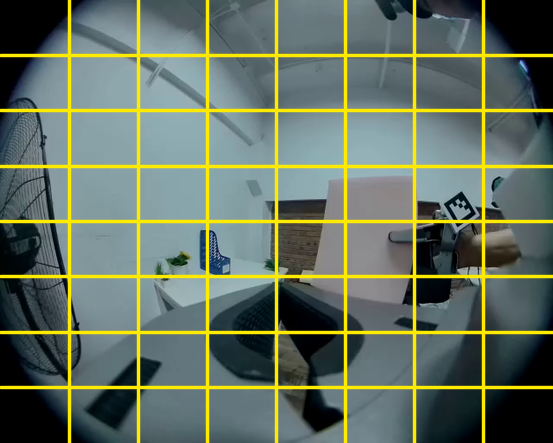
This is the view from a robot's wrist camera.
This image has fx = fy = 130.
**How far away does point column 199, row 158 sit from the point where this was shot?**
87.0 cm

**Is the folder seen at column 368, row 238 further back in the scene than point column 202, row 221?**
Nope

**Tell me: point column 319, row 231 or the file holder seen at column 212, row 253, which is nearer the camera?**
The file holder seen at column 212, row 253

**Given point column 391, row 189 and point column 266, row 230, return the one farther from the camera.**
Point column 266, row 230

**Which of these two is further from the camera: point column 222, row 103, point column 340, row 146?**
Point column 340, row 146

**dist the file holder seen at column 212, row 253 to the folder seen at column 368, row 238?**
94.1 cm

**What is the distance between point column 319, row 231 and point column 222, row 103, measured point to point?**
165.2 cm

